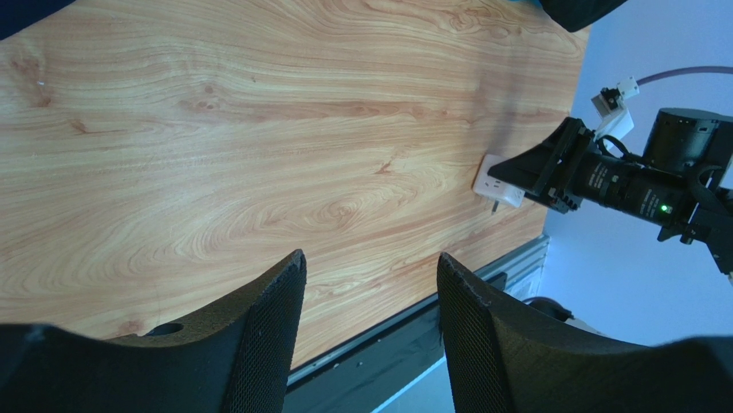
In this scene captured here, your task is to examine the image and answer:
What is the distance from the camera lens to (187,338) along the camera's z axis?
0.207 feet

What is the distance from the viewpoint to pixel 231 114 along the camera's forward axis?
10.58 inches

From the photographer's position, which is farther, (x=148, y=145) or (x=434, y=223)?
(x=434, y=223)

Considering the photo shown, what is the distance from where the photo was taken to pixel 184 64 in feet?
0.78

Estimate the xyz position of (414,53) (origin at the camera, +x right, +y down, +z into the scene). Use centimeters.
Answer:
(4.3, -16.0, 37.8)

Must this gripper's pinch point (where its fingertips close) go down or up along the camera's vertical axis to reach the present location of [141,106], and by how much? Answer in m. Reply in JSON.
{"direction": "up", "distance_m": 0.083}

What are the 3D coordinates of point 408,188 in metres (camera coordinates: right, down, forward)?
(0.043, -0.026, 0.437)

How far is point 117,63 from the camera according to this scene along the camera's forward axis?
214mm

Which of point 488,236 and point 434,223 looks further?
point 488,236

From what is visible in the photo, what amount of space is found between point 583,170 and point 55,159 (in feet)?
1.60

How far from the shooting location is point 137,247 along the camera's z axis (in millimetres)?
251

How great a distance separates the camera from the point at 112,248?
241mm

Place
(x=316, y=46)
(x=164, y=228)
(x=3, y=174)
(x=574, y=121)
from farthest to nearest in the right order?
(x=574, y=121)
(x=316, y=46)
(x=164, y=228)
(x=3, y=174)

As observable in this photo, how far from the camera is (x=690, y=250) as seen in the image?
66.9cm

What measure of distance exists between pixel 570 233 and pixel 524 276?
5.45 inches

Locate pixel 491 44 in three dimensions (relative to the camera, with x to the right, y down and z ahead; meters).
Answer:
(0.152, -0.210, 0.468)

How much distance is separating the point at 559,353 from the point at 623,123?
0.50m

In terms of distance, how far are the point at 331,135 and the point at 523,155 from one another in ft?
0.90

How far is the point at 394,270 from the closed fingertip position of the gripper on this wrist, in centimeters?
32.2

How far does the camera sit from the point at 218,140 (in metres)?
0.27

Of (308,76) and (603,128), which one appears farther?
(603,128)

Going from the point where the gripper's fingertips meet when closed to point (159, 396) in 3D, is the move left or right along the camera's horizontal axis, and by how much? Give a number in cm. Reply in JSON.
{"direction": "left", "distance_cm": 3.0}

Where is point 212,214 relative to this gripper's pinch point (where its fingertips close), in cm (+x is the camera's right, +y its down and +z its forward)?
(-12.0, -1.6, 13.2)

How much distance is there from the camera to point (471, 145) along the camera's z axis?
1.653ft

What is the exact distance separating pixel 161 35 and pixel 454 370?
0.808 ft

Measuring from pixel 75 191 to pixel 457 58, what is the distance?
384 mm

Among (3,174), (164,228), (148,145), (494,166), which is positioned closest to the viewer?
(3,174)
